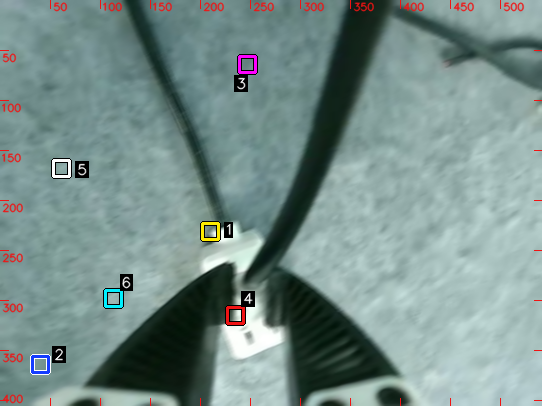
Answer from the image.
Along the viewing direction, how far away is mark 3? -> 14.5 centimetres
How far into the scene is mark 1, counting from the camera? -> 16.0 centimetres
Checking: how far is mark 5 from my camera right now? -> 14.1 centimetres
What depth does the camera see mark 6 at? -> 15.8 centimetres
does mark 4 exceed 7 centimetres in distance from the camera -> yes
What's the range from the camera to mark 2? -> 15.9 centimetres
